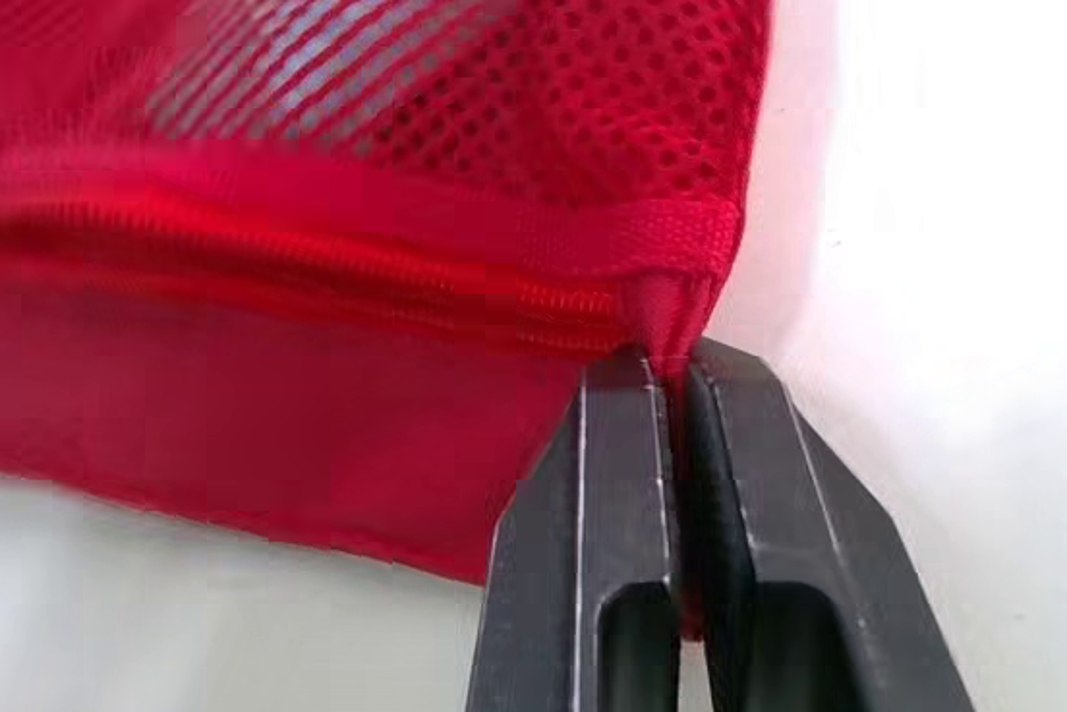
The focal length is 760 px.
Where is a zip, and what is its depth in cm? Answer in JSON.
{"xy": [176, 248], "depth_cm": 10.9}
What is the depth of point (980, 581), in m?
0.085
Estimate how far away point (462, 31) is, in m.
0.107
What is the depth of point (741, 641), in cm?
6.2
